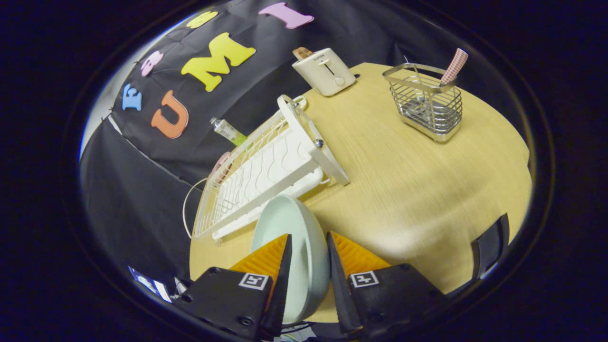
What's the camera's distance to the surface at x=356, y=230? 151 millimetres.
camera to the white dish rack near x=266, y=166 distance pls 369 millimetres.
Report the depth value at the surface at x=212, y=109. 622 millimetres.
